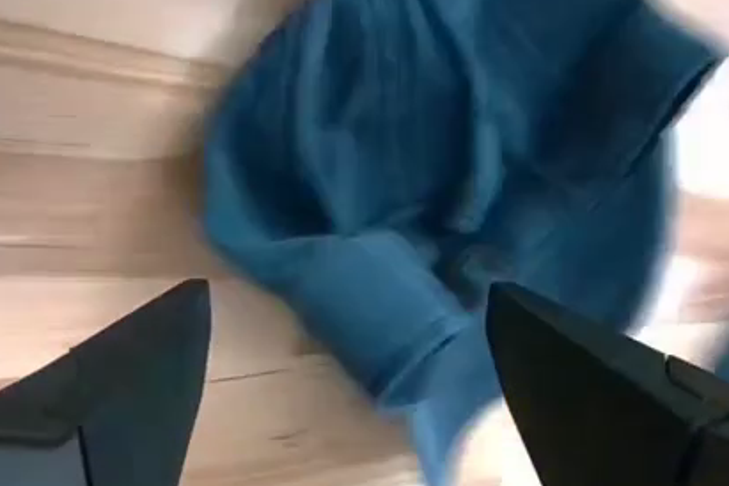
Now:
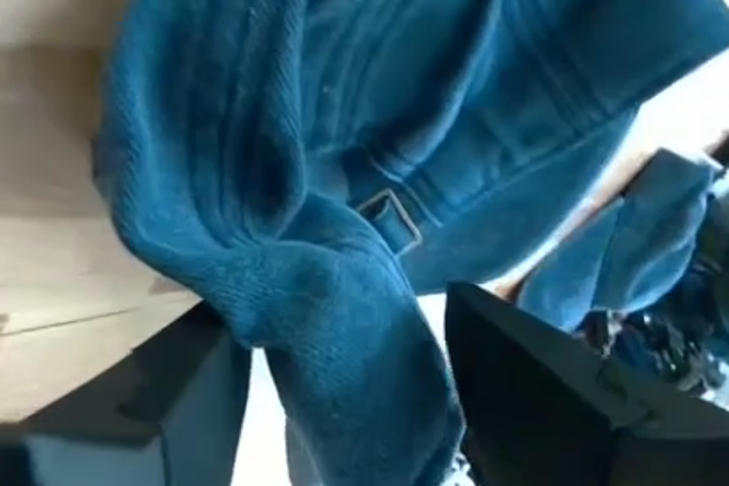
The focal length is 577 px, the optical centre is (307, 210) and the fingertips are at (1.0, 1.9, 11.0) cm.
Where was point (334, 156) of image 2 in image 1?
[413, 219]
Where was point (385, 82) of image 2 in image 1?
[431, 154]
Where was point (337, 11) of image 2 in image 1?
[366, 103]
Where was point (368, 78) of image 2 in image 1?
[416, 153]
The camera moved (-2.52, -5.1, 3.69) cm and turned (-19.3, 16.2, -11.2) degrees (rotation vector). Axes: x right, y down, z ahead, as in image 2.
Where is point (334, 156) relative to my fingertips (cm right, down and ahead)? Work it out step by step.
Same point in image 1: (413, 219)
Lens distortion: small
With the camera's turn undone = (413, 219) rotated by (19.3, -16.2, 11.2) degrees = (265, 24)
Parallax in y = 24 − 156 = -132 px
Pixels from centre = 24 − 210 = -186 px
Depth = (focal length × move down − pixels from centre × move ahead) ÷ parallax = (577 × (-5.1) − (-186) × 3.69) ÷ (-132) = (-2942.7 − (-686.34)) ÷ (-132) = -2256.36 ÷ (-132) = 17.1 cm
Right of the camera = (x − centre x) × depth ÷ focal length = (334 − 307) × 17.1 ÷ 577 = 0.8 cm
Down from the camera = (y − centre y) × depth ÷ focal length = (156 − 210) × 17.1 ÷ 577 = -1.6 cm
From the fingertips = (right, down, depth) − fingertips = (0.8, -1.6, 17.1) − (1.0, 1.9, 11.0) = (-0.2, -3.5, 6.1) cm
Between the fingers? no
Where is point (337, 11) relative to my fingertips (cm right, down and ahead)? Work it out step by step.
Same point in image 1: (366, 103)
Lens distortion: small
With the camera's turn undone = (366, 103) rotated by (19.3, -16.2, 11.2) degrees = (242, -123)
Parallax in y = -123 − 11 = -134 px
Pixels from centre = -123 − 210 = -333 px
Depth = (focal length × move down − pixels from centre × move ahead) ÷ parallax = (577 × (-5.1) − (-333) × 3.69) ÷ (-134) = (-2942.7 − (-1228.77)) ÷ (-134) = -1713.93 ÷ (-134) = 12.8 cm
Right of the camera = (x − centre x) × depth ÷ focal length = (337 − 307) × 12.8 ÷ 577 = 0.7 cm
Down from the camera = (y − centre y) × depth ÷ focal length = (11 − 210) × 12.8 ÷ 577 = -4.4 cm
From the fingertips = (right, down, depth) − fingertips = (0.7, -4.4, 12.8) − (1.0, 1.9, 11.0) = (-0.3, -6.3, 1.8) cm
Between the fingers? no
